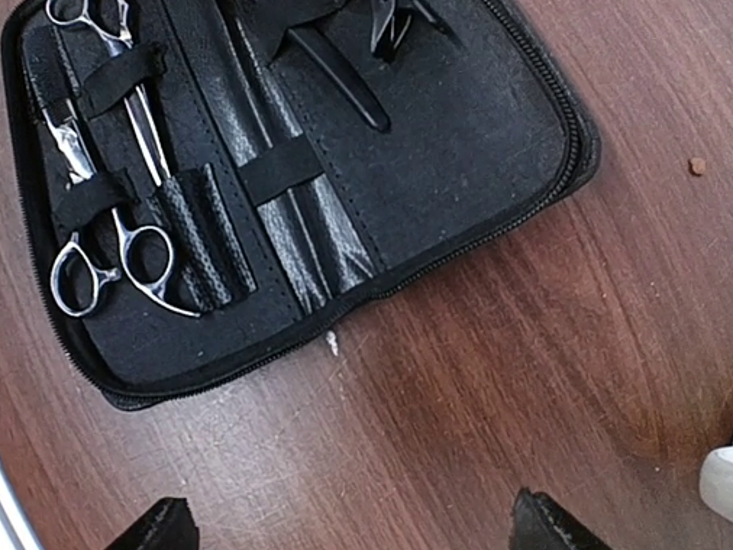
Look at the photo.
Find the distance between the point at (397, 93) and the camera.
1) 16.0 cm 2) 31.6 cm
1)
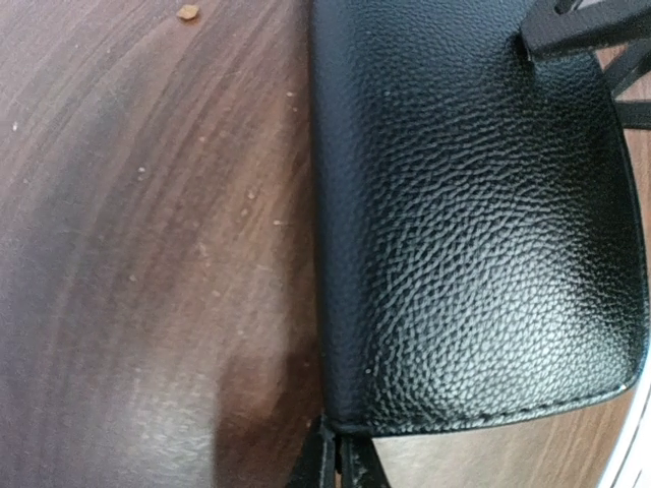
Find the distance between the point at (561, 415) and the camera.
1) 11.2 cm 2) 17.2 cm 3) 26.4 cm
1)
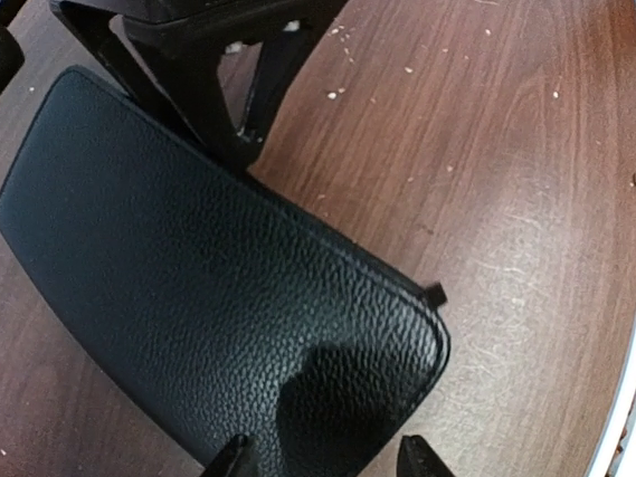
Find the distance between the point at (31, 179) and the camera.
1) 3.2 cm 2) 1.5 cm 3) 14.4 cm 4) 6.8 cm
3)
